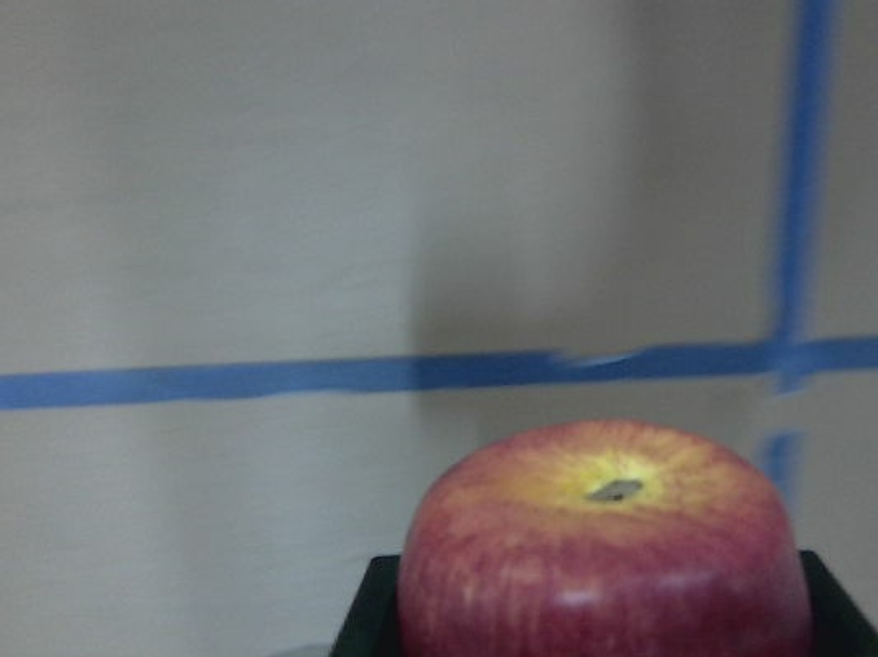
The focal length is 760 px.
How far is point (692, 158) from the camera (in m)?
0.208
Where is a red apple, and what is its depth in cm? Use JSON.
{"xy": [590, 560], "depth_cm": 11.5}
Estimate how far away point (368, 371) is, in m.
0.217
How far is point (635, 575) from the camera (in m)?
0.113
